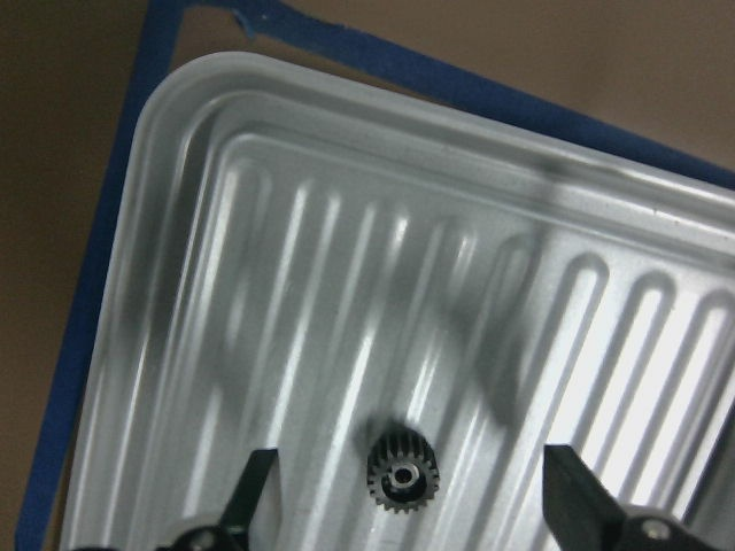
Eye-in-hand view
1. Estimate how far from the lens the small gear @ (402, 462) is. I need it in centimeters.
About 15.5 cm.
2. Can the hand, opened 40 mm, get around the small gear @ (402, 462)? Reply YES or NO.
YES.
